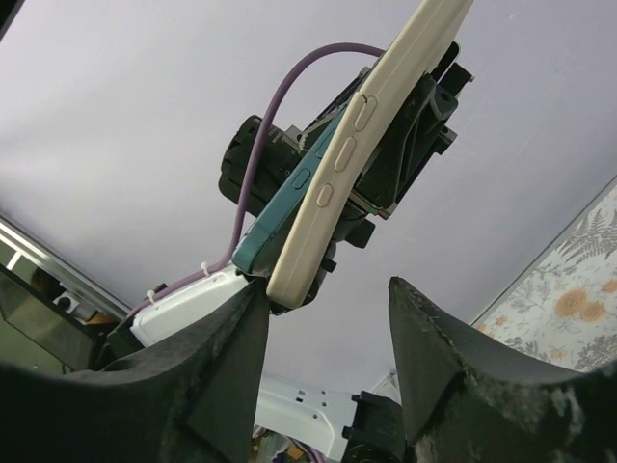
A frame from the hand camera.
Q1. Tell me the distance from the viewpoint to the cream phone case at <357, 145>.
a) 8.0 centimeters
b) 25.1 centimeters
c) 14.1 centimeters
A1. c) 14.1 centimeters

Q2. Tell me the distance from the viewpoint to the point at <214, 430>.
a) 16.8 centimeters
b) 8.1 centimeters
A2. b) 8.1 centimeters

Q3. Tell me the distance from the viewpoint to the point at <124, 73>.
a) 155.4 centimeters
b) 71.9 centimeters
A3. b) 71.9 centimeters

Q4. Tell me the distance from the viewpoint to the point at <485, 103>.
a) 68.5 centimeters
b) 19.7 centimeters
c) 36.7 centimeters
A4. a) 68.5 centimeters

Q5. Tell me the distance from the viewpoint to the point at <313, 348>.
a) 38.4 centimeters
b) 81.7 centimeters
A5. b) 81.7 centimeters

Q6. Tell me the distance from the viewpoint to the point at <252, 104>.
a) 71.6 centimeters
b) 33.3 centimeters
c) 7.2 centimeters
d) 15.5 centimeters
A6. a) 71.6 centimeters

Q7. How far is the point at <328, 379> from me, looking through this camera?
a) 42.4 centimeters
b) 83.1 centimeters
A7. b) 83.1 centimeters

